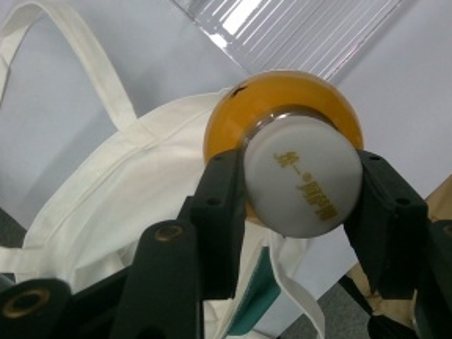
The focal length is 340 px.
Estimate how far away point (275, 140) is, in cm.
8.8
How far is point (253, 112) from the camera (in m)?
0.117
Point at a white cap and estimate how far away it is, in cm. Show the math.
Location: (302, 164)
Endpoints: (302, 116), (302, 236)
Size in pixels = 236 − 116 = 120 px
Real size ≈ 3.2 cm
Distance = focal length × real size / size in pixels = 340 × 3.2 / 120 = 9.1 cm
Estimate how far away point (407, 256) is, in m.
0.076
